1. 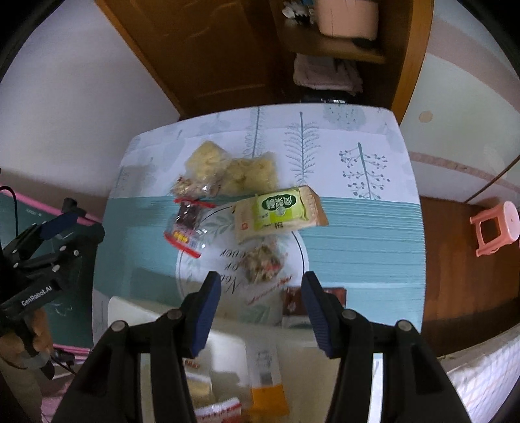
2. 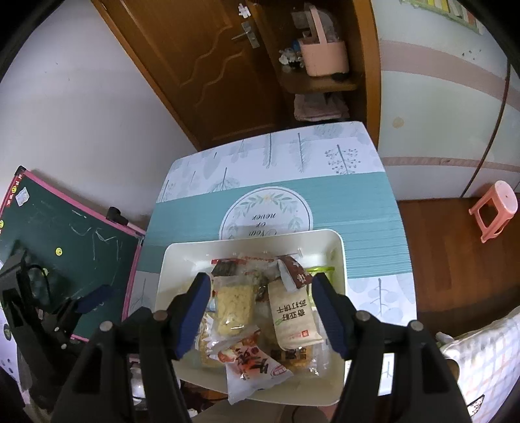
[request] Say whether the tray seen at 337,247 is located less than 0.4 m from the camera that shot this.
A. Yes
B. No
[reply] A
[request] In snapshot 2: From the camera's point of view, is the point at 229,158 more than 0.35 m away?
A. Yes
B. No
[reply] A
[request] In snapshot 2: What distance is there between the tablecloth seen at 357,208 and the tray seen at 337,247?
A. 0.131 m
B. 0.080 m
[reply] A
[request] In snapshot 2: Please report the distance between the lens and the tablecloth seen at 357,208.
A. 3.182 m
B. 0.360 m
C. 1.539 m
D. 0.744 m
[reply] B
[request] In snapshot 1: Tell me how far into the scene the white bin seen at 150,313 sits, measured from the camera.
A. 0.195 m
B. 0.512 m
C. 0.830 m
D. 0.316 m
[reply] A
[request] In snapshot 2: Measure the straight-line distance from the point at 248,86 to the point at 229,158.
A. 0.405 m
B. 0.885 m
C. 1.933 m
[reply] B
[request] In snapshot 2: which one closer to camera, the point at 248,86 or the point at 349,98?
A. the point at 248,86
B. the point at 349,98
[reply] B
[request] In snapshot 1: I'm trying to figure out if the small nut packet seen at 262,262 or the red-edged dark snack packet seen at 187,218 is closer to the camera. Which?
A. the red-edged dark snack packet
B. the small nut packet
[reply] B
